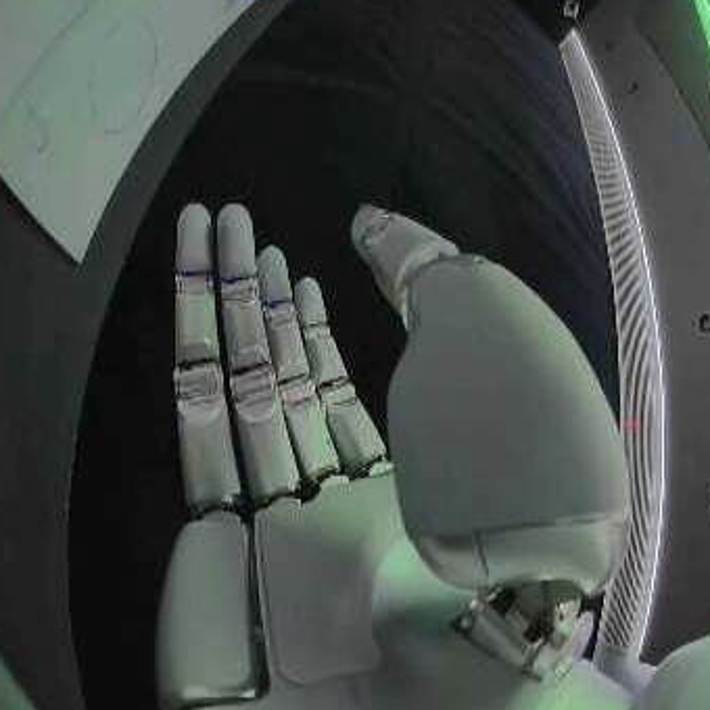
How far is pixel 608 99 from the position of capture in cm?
110.3

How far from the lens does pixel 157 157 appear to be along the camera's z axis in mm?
202

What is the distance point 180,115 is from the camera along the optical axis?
0.206 metres

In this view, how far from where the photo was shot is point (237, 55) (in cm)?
25.0
